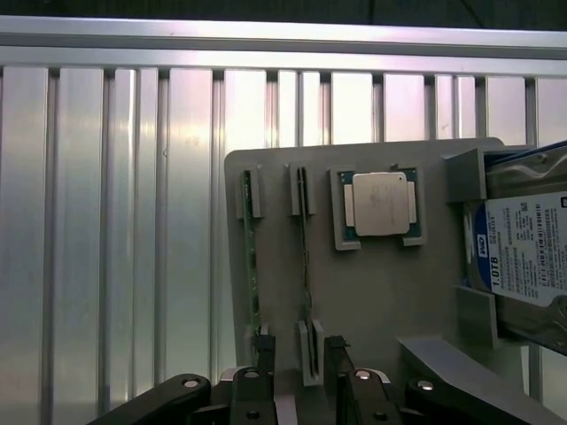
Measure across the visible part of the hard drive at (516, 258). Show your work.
Actual span ≈ 10.3 cm
Edges: (516, 155), (516, 335)
Span in pixels = 335 - 155 = 180 px
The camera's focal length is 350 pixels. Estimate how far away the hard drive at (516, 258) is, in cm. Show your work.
Distance from the camera = focal length × actual span / span in pixels = 350 × 10.3 / 180 = 20.0 cm
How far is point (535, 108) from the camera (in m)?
0.267
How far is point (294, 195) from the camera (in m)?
0.229
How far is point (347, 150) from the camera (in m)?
0.250
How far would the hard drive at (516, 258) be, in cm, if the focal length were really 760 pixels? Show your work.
Distance from the camera = focal length × actual span / span in pixels = 760 × 10.3 / 180 = 43.5 cm
